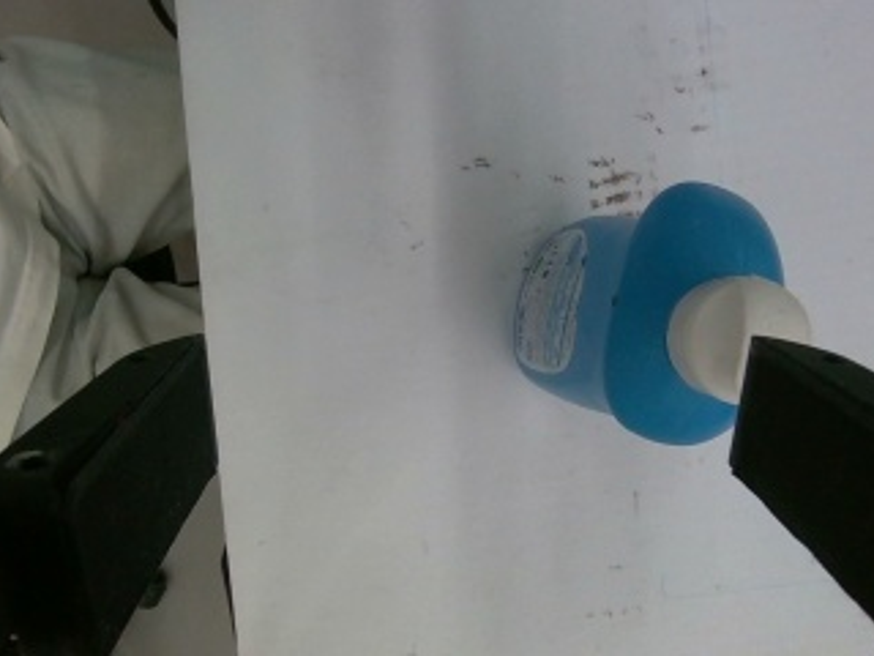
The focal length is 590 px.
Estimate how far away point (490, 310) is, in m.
0.335
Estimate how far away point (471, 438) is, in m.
0.337
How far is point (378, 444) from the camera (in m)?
0.337
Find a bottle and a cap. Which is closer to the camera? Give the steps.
Bottle: pixel (643, 329), depth: about 16.9 cm
Cap: pixel (725, 334), depth: about 14.4 cm
Comparison: 14.4 < 16.9
Closer to the camera: cap
